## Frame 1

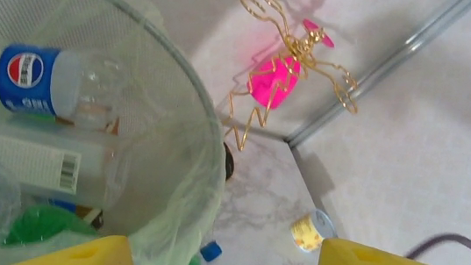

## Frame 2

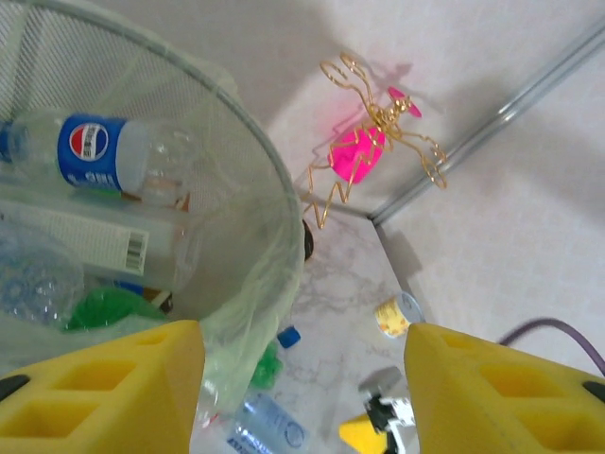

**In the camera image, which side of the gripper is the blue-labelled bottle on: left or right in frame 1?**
Left

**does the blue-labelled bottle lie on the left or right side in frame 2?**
Left

